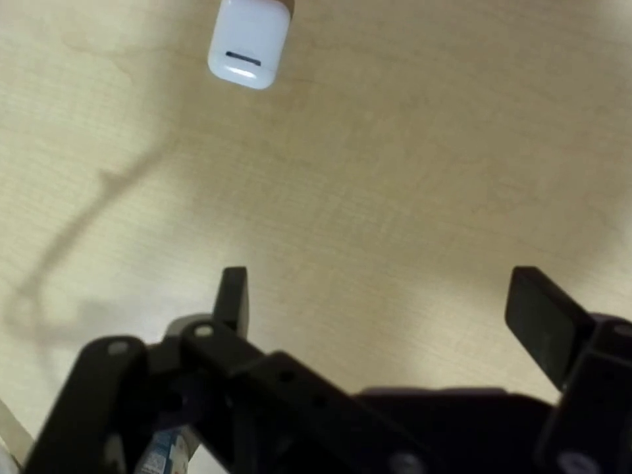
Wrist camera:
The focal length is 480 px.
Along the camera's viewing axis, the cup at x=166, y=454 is 34.5 cm out.
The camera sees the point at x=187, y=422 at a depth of 11.5 cm.
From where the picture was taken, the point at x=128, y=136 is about 31.5 cm away.
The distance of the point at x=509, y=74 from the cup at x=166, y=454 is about 35.8 cm.
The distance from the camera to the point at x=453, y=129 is 33.9 cm.
